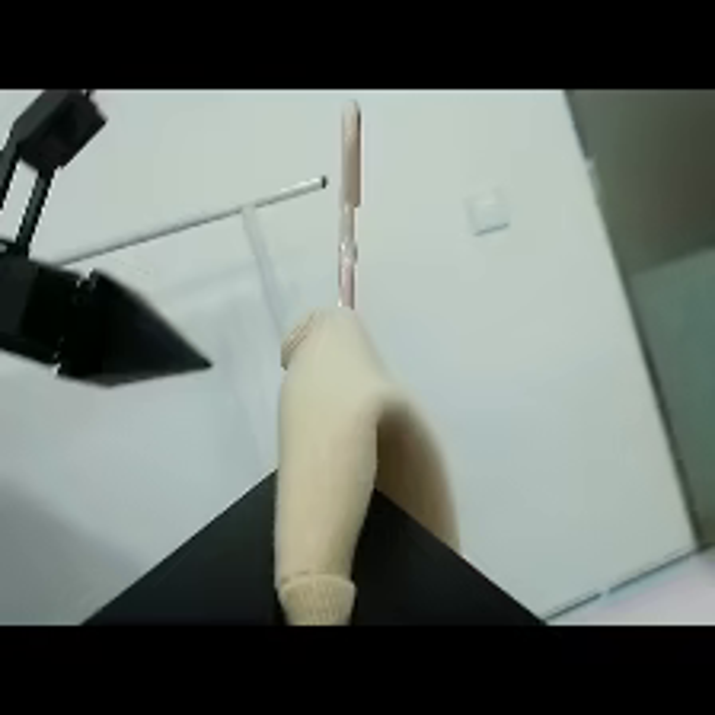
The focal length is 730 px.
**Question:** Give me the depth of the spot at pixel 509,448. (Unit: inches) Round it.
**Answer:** Approximately 48 inches

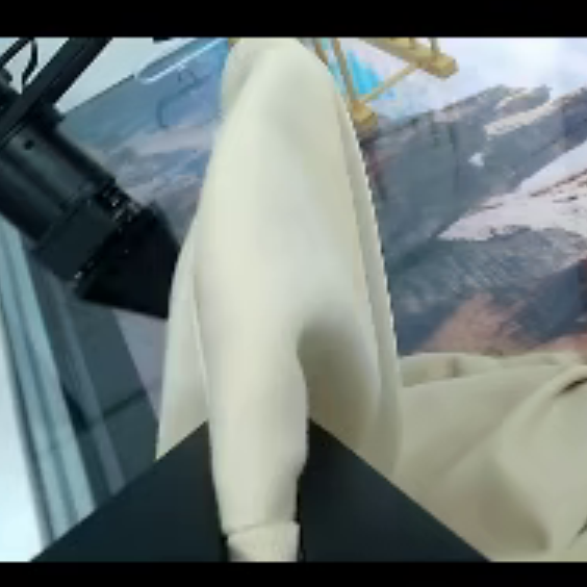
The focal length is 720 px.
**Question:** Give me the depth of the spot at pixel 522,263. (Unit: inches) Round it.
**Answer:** Approximately 23 inches

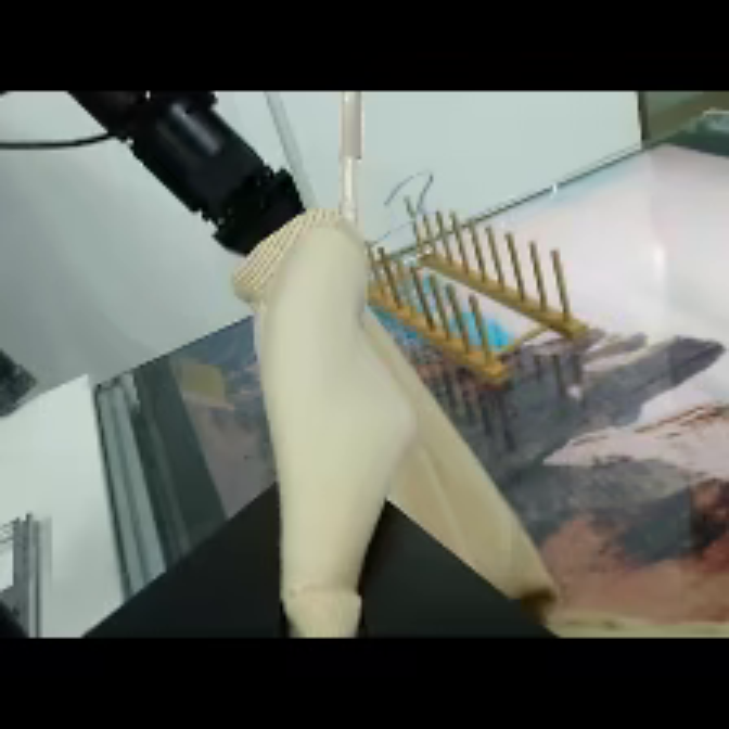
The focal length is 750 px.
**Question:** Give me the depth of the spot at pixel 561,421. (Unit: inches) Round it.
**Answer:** Approximately 28 inches

